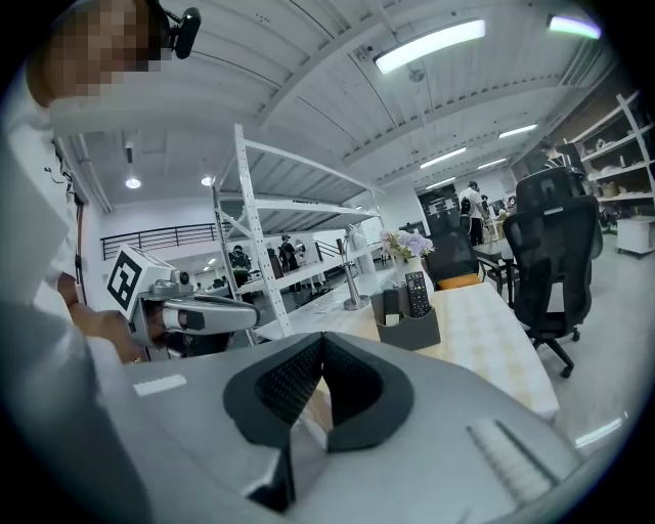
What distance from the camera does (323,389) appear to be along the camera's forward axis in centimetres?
31.4

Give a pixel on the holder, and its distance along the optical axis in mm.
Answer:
[409, 329], 355 mm

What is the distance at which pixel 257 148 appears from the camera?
807 millimetres

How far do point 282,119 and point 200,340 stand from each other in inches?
93.69

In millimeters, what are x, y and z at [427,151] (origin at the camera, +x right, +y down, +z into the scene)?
(2600, -2713, 3099)

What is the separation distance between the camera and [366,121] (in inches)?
76.16

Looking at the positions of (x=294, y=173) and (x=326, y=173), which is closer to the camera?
(x=294, y=173)

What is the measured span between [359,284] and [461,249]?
3.881ft

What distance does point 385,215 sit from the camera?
207.82 inches

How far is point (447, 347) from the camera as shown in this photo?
0.299 metres

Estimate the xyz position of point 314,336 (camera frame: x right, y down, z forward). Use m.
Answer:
(-0.008, 0.055, 0.101)

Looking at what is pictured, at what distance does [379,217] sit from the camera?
7.240 ft

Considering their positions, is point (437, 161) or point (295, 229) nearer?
point (295, 229)

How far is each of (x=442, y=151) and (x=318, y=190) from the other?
4125mm

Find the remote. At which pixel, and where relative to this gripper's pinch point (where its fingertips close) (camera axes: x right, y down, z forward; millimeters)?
[417,292], offset (254, 41, 274)

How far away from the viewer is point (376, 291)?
1490 mm

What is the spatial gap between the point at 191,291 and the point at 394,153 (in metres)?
4.163

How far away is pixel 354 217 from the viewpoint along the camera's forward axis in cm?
181.6

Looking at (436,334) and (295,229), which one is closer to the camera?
(436,334)
